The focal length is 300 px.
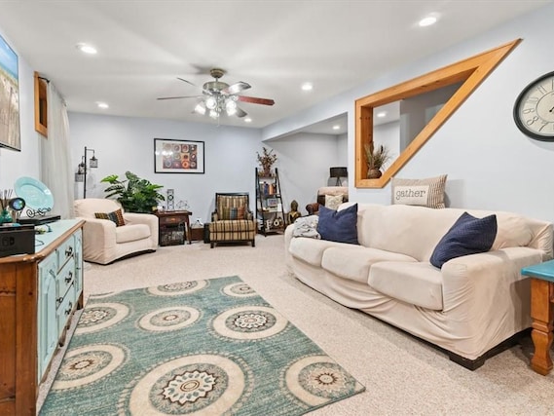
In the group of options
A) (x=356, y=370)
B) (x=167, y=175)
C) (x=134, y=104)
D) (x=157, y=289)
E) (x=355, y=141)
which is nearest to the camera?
(x=356, y=370)

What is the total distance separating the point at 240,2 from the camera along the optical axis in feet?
7.24

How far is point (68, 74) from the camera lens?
11.5ft

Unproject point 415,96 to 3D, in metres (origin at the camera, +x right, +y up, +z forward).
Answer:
(1.80, 1.45, 3.97)

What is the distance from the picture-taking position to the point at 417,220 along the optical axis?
2897 millimetres

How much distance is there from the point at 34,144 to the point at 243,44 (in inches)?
103

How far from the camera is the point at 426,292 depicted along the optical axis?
77.6 inches

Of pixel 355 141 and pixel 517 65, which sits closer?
pixel 517 65

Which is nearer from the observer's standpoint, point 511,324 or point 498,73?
point 511,324

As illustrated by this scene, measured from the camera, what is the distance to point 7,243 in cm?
126

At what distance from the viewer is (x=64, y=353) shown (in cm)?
190

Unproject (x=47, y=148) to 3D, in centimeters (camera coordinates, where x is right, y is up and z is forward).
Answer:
(-288, 74, 360)

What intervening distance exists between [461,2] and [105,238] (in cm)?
455

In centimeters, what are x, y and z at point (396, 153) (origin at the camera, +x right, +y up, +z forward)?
(269, 123, 683)

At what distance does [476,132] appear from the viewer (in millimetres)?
2847

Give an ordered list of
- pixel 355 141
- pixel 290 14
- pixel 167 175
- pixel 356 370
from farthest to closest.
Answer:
pixel 167 175
pixel 355 141
pixel 290 14
pixel 356 370

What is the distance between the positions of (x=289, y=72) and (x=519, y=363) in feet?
11.1

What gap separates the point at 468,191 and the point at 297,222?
177cm

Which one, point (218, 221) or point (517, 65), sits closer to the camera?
point (517, 65)

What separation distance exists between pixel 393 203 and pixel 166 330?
2.69 metres

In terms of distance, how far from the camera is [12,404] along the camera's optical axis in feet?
4.21

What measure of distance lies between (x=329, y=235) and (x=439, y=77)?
1.99 metres

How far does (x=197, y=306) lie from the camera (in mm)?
2692
